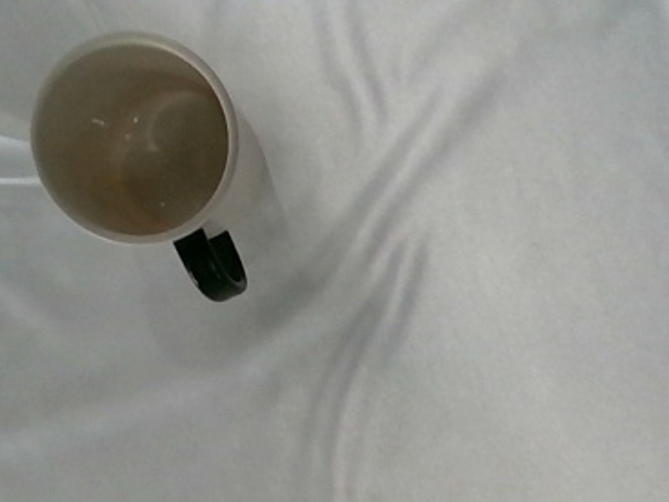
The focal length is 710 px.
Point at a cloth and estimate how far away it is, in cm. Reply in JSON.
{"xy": [544, 353], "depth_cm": 41.7}
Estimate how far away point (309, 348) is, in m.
0.413
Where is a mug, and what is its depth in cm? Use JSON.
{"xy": [148, 157], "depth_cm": 39.7}
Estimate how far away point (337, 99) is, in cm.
39.8
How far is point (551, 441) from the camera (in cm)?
42.3
